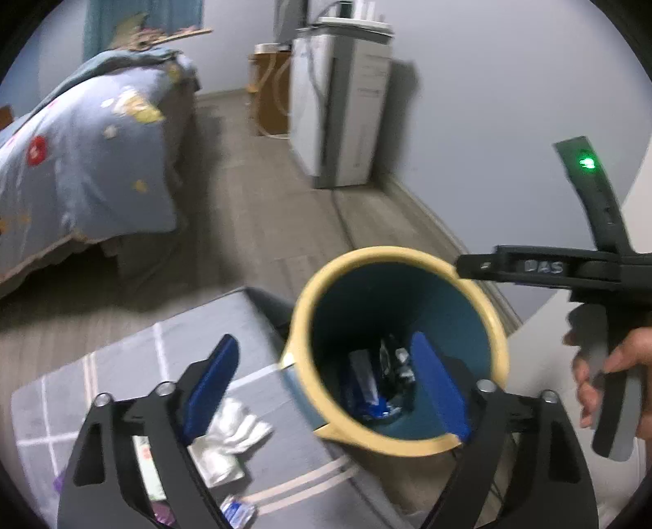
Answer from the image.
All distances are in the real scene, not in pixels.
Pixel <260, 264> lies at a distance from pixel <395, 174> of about 59.3 centimeters.
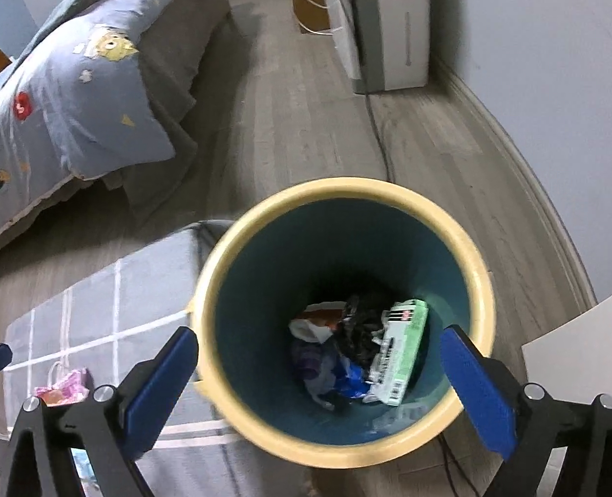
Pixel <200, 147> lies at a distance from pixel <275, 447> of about 82.0 centimeters.
